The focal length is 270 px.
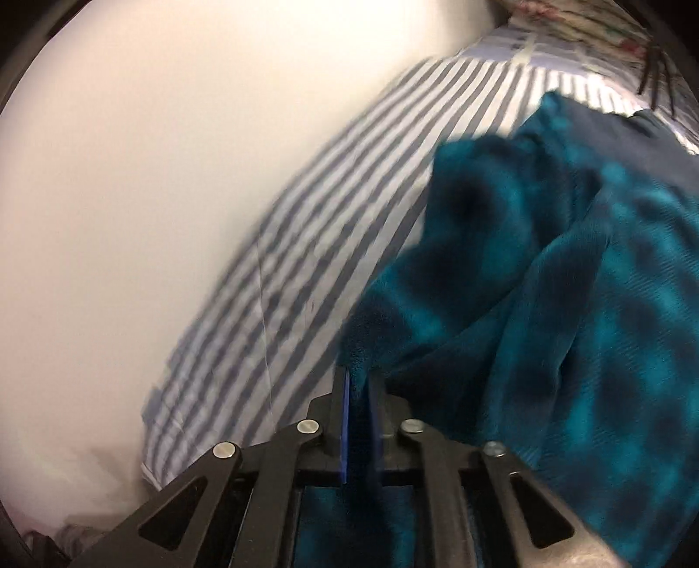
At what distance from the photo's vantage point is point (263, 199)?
0.283 metres

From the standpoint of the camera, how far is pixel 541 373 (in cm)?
10.9

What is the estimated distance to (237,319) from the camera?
9.19 inches

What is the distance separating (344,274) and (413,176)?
119 mm

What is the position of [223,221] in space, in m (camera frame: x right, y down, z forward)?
(-0.135, -0.085, 0.257)

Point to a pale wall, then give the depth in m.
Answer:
(153, 174), 0.173 m

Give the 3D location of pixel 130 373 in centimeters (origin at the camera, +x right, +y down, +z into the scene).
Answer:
(-24.8, 8.3, 22.1)

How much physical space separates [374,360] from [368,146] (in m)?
0.250

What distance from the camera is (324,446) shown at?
76 millimetres

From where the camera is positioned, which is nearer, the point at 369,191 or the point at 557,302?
the point at 557,302

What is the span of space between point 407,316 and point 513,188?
12.5cm

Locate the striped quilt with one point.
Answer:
[328, 227]

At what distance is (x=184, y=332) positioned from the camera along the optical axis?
260 mm

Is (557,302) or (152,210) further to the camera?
(152,210)

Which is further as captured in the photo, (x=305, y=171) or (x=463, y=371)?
(x=305, y=171)

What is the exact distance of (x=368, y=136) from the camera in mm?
283

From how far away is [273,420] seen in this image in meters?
0.183

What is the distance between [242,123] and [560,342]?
0.321 meters

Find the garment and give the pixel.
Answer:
(568, 284)

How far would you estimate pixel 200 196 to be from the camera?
0.223 m
